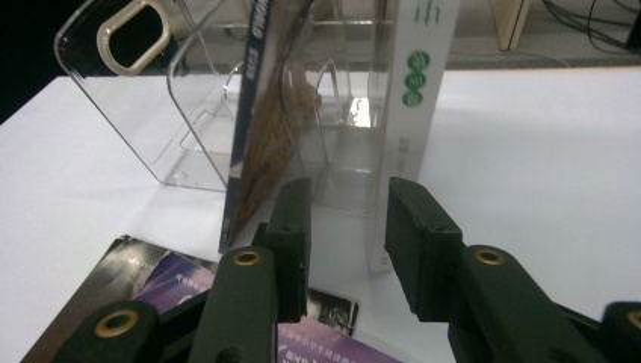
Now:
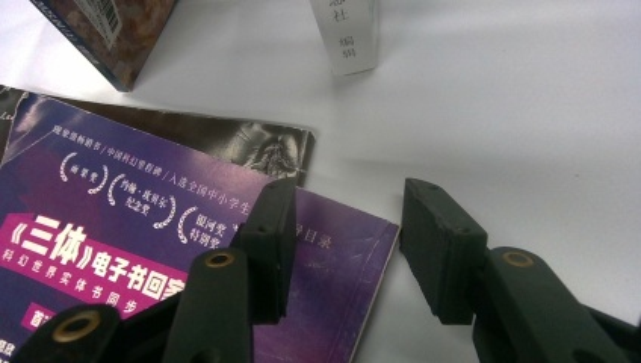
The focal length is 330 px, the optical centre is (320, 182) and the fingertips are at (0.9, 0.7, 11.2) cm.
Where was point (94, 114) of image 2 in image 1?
[208, 269]
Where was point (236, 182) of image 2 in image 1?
[315, 331]
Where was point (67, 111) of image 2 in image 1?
[188, 265]
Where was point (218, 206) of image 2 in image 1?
[302, 347]
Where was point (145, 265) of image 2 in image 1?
out of view
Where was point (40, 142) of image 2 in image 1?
[165, 285]
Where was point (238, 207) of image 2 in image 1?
[315, 349]
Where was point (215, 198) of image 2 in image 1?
[300, 341]
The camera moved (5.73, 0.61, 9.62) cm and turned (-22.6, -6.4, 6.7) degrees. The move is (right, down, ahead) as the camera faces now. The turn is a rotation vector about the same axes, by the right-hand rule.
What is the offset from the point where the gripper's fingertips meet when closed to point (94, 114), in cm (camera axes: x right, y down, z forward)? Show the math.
In image 1: (208, 269)
Lens distortion: small
Corrected for the turn = (208, 269) rotated by (22.6, 6.4, -6.7) degrees = (254, 146)
Parallax in x = 254 - 94 = 160 px
Pixels from centre = 254 - 320 = -66 px
Depth = (focal length * move right - pixels from centre * move ahead) / parallax = (330 * 5.73 - (-66) * 9.62) / 160 = (1890.9 - (-634.92)) / 160 = 2525.82 / 160 = 15.8 cm
Right of the camera = (x - centre x) * depth / focal length = (94 - 320) * 15.8 / 330 = -10.8 cm
Down from the camera = (y - centre y) * depth / focal length = (114 - 182) * 15.8 / 330 = -3.3 cm
Offset = (right, down, depth) - fingertips = (-10.8, -3.3, 15.8) - (0.9, 0.7, 11.2) = (-11.7, -4.0, 4.6) cm
If I closed now, would that point be between the fingertips? no
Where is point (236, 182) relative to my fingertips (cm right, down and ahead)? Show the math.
In image 1: (315, 331)
Lens distortion: small
Corrected for the turn = (315, 331) rotated by (22.6, 6.4, -6.7) degrees = (360, 190)
Parallax in x = 360 - 236 = 124 px
Pixels from centre = 360 - 320 = 40 px
Depth = (focal length * move right - pixels from centre * move ahead) / parallax = (330 * 5.73 - 40 * 9.62) / 124 = (1890.9 - 384.8) / 124 = 1506.1 / 124 = 12.1 cm
Right of the camera = (x - centre x) * depth / focal length = (236 - 320) * 12.1 / 330 = -3.1 cm
Down from the camera = (y - centre y) * depth / focal length = (182 - 182) * 12.1 / 330 = 0.0 cm
Offset = (right, down, depth) - fingertips = (-3.1, 0.0, 12.1) - (0.9, 0.7, 11.2) = (-4.0, -0.7, 0.9) cm
If I closed now, would that point be between the fingertips? maybe
